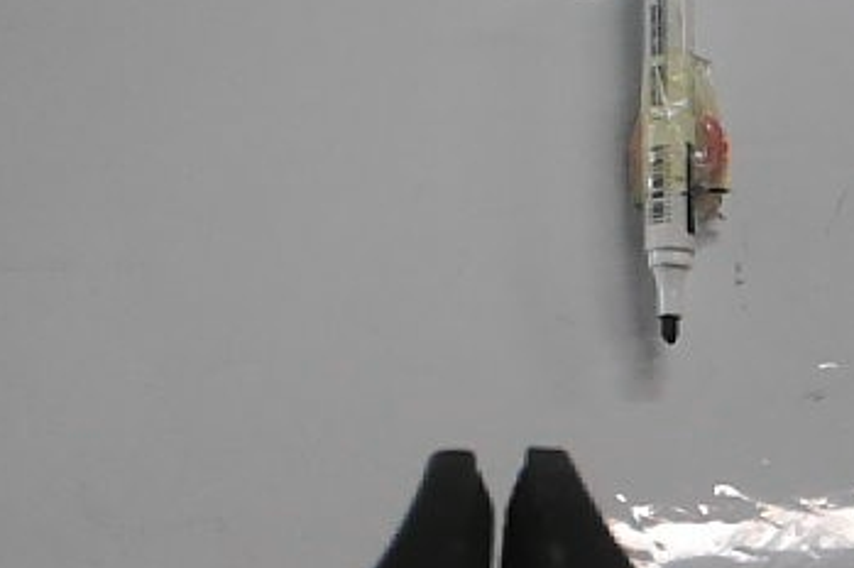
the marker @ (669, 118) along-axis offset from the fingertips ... 24.1 cm
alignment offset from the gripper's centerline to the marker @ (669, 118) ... 5.4 cm right, then 3.2 cm down
